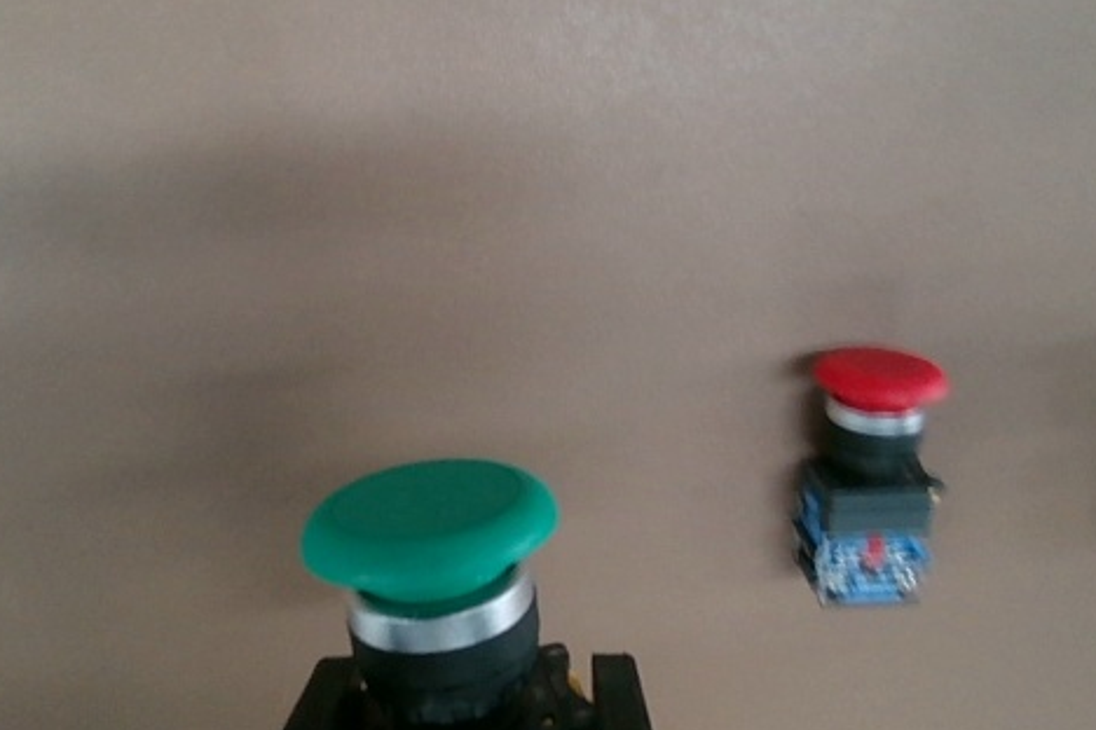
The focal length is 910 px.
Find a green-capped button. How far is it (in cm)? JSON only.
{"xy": [427, 532], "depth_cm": 12.7}
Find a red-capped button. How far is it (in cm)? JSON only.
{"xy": [874, 380], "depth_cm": 26.4}
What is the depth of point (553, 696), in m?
0.141
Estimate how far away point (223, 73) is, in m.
0.252
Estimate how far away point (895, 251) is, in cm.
27.6
